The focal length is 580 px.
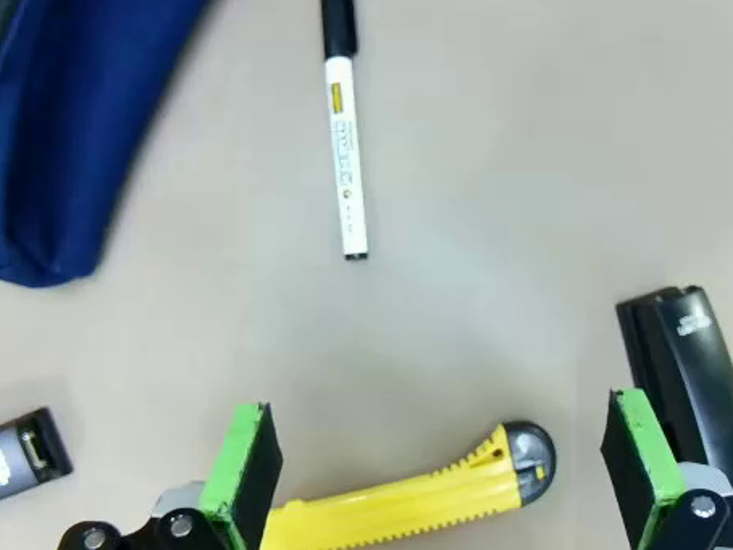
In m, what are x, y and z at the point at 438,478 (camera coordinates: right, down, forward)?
(0.029, 0.084, 0.231)

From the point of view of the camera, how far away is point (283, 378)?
0.241 meters

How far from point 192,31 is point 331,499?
217mm

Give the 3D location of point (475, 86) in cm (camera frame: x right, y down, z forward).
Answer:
(4.9, -8.6, 25.4)

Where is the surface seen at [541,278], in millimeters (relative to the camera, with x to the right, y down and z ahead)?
(76, 2, 249)

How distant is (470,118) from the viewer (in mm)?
252

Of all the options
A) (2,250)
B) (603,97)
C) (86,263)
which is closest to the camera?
(2,250)

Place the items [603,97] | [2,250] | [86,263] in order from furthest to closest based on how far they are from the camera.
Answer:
[603,97] > [86,263] > [2,250]

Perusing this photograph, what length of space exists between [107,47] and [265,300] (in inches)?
4.82

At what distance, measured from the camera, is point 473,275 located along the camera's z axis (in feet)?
0.812

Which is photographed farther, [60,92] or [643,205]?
[643,205]

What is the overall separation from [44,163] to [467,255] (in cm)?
17.6

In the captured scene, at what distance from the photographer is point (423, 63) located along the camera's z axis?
253 millimetres

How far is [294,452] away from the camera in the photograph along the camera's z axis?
0.239 meters

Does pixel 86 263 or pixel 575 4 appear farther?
pixel 575 4

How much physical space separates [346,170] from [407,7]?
8.6 cm

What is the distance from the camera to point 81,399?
9.29 inches

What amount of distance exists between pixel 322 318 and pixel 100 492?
0.129 m

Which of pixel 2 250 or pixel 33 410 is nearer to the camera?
pixel 2 250

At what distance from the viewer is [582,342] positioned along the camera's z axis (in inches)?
9.75

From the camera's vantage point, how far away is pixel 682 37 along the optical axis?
261 millimetres

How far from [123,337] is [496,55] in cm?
21.0

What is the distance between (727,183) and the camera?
0.257 metres
